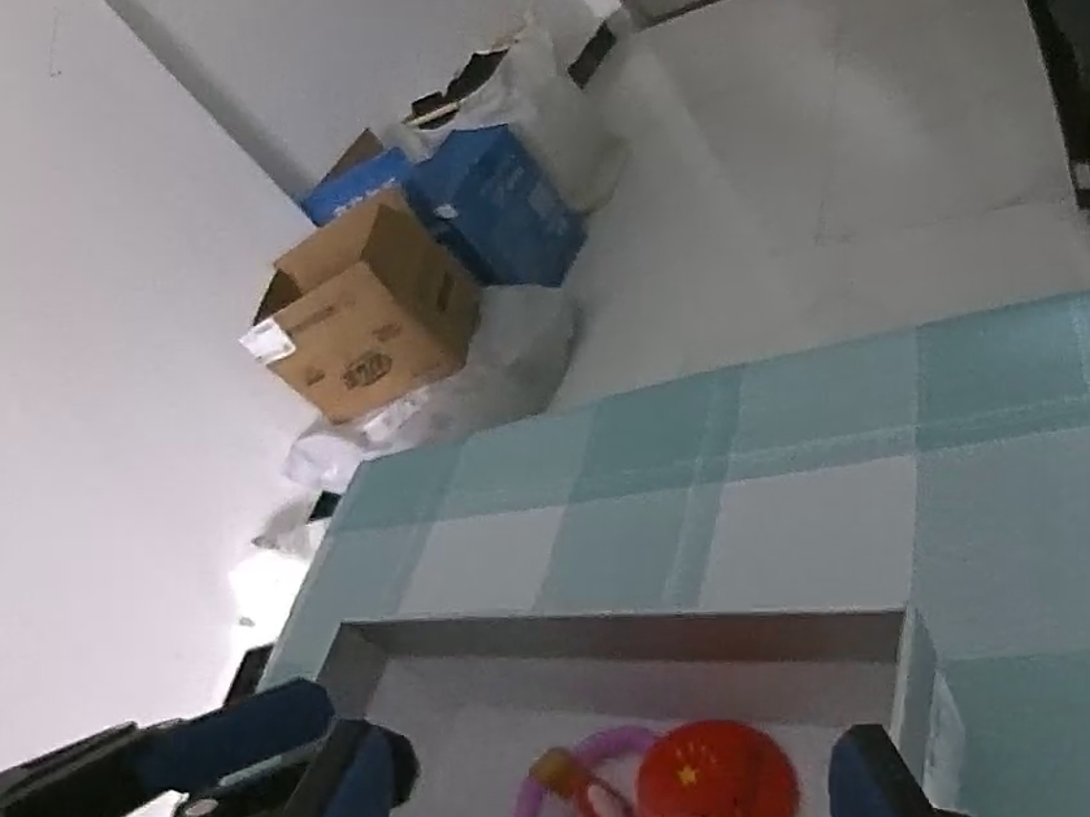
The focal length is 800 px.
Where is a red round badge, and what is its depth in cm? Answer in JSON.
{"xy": [717, 792], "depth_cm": 19.6}
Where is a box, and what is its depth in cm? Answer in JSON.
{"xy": [364, 312], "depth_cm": 98.3}
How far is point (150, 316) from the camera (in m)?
0.97
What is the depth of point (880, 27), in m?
1.36
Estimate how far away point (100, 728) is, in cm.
87.8
